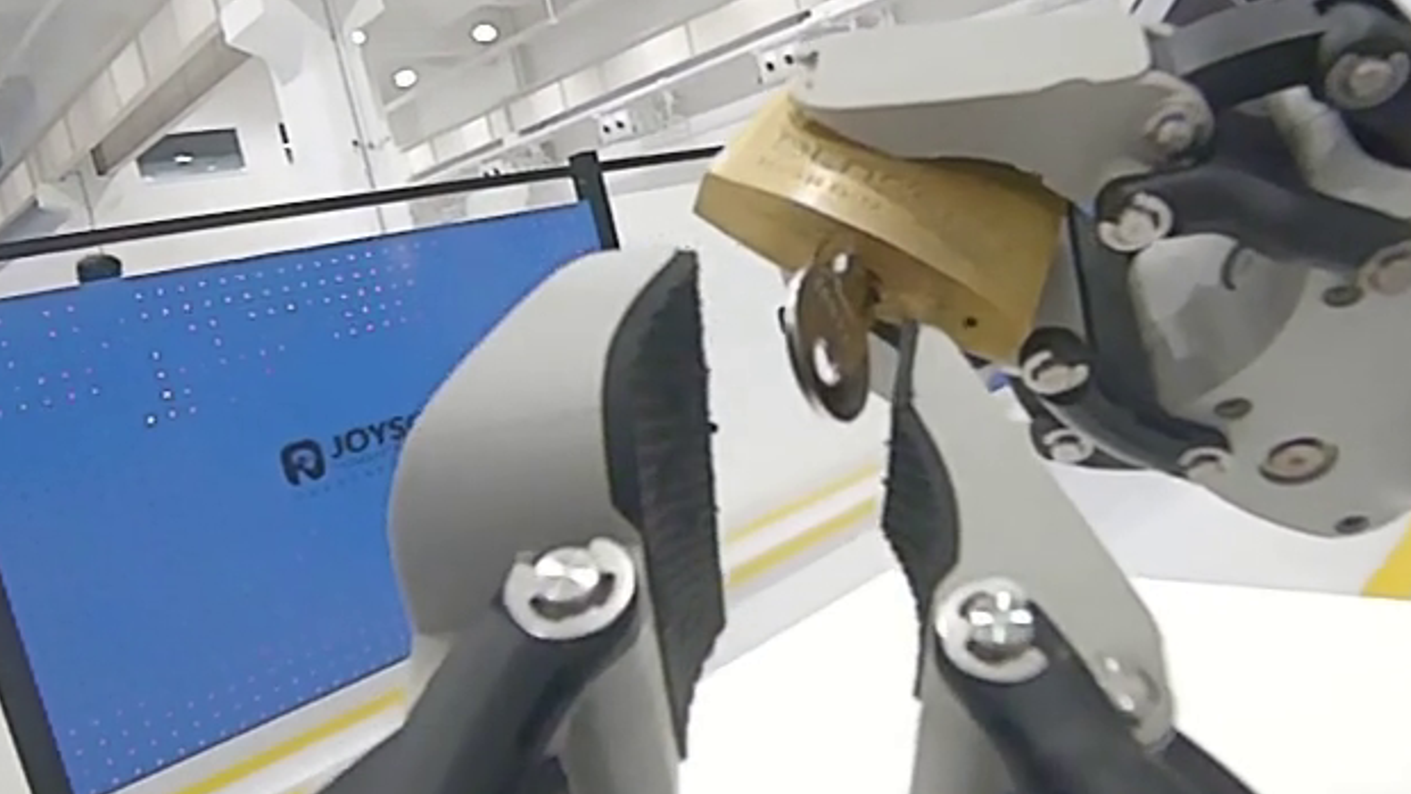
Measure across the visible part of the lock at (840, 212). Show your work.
Physical size ≈ 4.6 cm
Edge pixels: (711, 167), (1041, 283)
Size in pixels = √((1041 − 711)² + (283 − 167)²) = 350 px
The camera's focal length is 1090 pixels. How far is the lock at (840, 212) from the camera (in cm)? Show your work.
Depth = focal length × physical size / size in pixels = 1090 × 4.6 / 350 = 14.3 cm
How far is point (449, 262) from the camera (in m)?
2.494
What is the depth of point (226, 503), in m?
2.108
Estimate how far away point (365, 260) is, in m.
2.354
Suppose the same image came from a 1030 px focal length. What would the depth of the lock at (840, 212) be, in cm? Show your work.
Depth = focal length × physical size / size in pixels = 1030 × 4.6 / 350 = 13.5 cm
